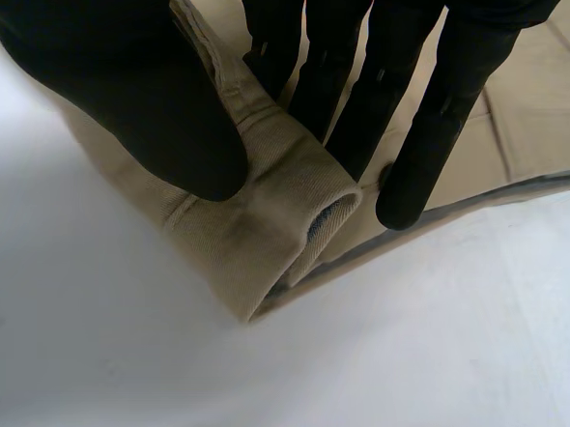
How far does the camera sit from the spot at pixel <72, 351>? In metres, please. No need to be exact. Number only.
0.14

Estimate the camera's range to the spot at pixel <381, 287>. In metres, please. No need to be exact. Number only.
0.17

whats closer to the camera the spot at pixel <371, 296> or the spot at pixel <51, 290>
spot at pixel <51, 290>

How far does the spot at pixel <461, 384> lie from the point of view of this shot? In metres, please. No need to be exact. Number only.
0.18

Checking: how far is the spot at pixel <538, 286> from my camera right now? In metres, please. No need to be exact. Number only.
0.22

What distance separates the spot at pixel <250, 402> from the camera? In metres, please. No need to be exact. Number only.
0.15

